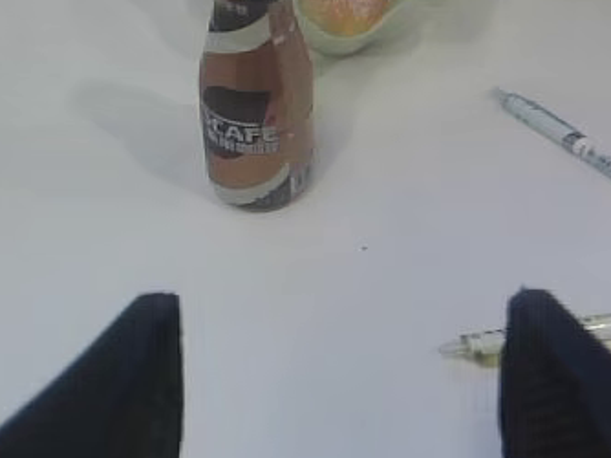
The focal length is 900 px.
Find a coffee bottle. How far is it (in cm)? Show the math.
Position in the image: (257, 65)
Edges: (204, 56), (309, 53)
Apparent size = √((309 − 204)² + (56 − 53)²) = 105 px
Actual size ≈ 5.0 cm
Distance = focal length × actual size ÷ apparent size = 900 × 5.0 ÷ 105 = 42.9 cm
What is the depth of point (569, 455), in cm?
9.1
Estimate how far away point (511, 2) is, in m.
0.61
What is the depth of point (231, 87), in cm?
41.9
